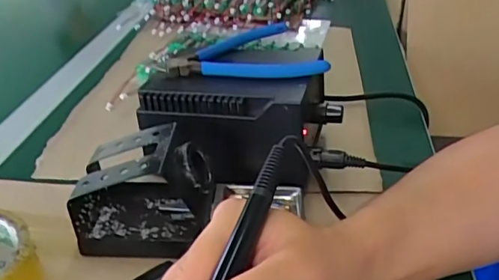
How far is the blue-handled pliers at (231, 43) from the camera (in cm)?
46.2
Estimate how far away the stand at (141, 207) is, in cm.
37.1
